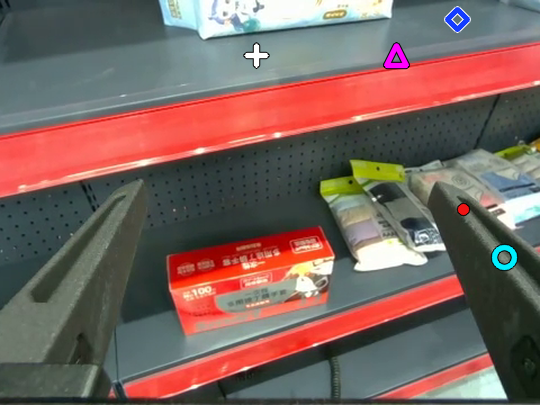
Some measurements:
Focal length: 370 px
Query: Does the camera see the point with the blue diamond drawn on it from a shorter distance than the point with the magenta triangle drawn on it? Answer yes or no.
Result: No
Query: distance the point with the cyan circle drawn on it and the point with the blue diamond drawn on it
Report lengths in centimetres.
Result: 39.2 centimetres
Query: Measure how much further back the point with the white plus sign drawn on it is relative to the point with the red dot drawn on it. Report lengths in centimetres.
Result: 21.0 centimetres
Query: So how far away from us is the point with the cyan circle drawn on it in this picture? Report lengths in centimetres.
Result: 9.0 centimetres
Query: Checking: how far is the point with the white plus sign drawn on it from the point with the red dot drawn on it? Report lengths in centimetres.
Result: 25.7 centimetres
